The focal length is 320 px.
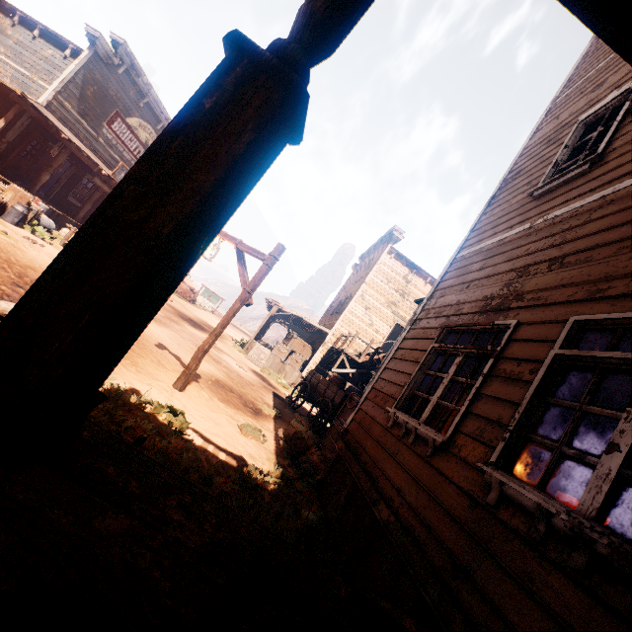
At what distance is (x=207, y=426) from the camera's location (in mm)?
5195

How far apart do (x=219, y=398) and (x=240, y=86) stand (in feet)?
22.3

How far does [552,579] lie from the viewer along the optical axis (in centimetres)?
174

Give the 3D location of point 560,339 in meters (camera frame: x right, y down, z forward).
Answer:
(2.05, 0.19, 2.65)

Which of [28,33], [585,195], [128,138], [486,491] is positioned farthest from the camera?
[128,138]

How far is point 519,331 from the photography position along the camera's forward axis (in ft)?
10.5

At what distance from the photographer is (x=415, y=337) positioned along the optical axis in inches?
212

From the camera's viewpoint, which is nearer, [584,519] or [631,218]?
[584,519]

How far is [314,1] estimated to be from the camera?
1.30m

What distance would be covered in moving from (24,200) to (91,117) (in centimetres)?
717

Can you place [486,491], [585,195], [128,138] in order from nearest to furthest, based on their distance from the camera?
[486,491] < [585,195] < [128,138]

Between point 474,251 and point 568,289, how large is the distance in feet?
8.72

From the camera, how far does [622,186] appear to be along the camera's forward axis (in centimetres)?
318

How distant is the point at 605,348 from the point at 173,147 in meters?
3.23

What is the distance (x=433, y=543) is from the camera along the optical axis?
2562 millimetres

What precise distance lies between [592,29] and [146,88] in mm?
20380

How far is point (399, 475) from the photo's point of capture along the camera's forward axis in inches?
137

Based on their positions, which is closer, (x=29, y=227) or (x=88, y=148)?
(x=29, y=227)

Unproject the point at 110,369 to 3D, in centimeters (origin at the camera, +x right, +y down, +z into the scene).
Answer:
(-83, 22, 127)

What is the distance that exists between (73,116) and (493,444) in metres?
20.0

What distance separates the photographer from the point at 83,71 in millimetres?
13750

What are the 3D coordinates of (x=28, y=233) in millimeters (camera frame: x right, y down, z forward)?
(-9664, -2768, 10609)

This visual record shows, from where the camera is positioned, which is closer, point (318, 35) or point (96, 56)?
point (318, 35)
